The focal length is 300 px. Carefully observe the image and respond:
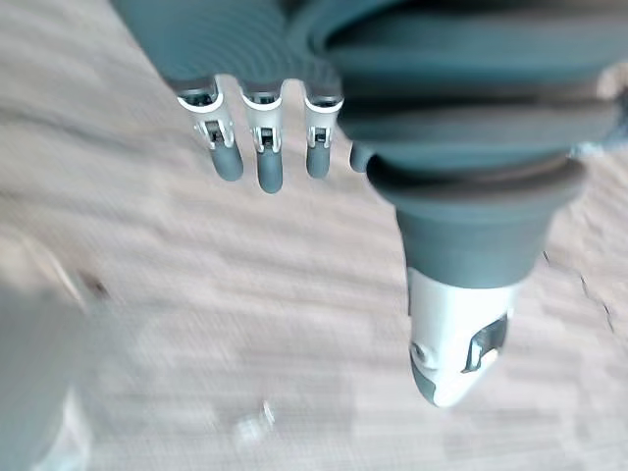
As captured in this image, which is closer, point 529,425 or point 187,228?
point 187,228

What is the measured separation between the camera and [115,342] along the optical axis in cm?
47.5

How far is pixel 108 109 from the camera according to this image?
0.490 meters

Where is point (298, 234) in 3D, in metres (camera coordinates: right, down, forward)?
(-0.044, -0.017, 0.619)

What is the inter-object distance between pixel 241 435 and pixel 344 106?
642 mm

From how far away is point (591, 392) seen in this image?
113.9 centimetres

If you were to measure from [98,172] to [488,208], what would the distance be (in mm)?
583

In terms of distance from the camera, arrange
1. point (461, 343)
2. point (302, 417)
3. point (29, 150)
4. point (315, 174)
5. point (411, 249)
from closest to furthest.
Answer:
point (411, 249) → point (461, 343) → point (315, 174) → point (29, 150) → point (302, 417)

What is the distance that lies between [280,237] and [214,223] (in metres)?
0.128

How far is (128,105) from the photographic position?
501 mm

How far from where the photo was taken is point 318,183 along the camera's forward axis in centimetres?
64.5

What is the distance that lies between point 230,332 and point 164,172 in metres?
0.308

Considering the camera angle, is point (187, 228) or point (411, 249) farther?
point (187, 228)

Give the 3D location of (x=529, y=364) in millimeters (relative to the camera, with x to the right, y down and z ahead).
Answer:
(678, 396, 956)

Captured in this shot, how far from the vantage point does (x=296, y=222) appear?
2.028ft

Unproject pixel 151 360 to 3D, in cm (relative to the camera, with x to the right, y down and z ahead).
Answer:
(-27.9, 19.7, 49.4)

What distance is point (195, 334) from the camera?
52.4 cm

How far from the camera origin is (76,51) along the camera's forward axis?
47.4cm

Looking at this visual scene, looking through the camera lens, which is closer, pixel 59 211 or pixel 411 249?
pixel 411 249

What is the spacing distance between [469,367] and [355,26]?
0.598 feet

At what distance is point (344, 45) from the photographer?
5.2cm

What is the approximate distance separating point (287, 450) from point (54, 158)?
656 millimetres

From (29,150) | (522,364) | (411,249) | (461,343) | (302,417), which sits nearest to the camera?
(411,249)
